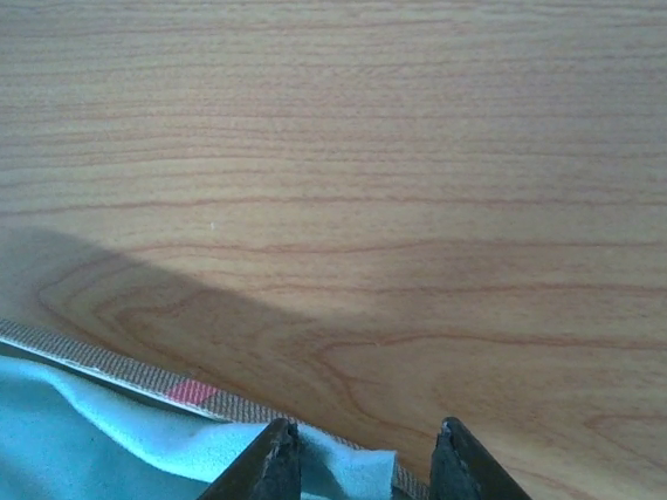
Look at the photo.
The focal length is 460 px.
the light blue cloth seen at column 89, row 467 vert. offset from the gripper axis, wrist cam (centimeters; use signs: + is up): -2.9
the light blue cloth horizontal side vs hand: left
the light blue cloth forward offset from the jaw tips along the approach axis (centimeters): 1.5
